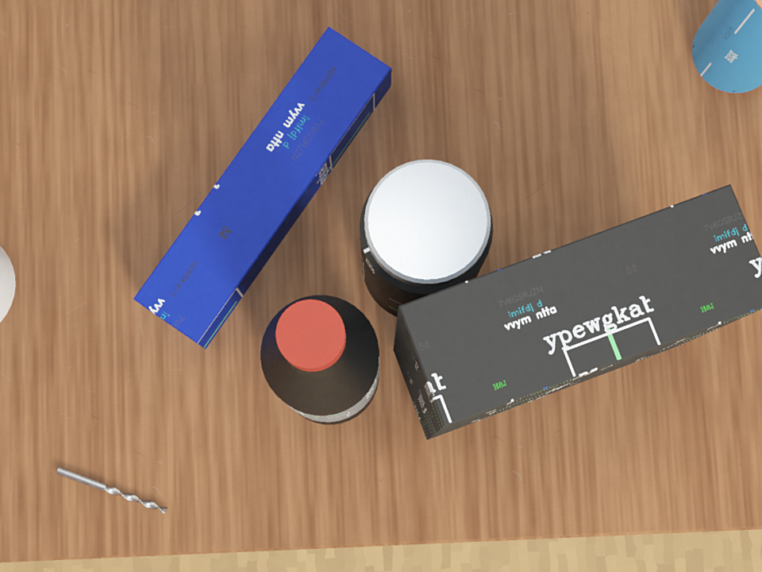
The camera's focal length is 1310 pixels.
farther of pixel (x=707, y=552) and pixel (x=257, y=243) ... pixel (x=707, y=552)
larger camera distance the jar at (x=422, y=232) or the bottle at (x=321, y=358) ... jar
sensor-to-box at (x=266, y=187) distance (cm) ... 77.5
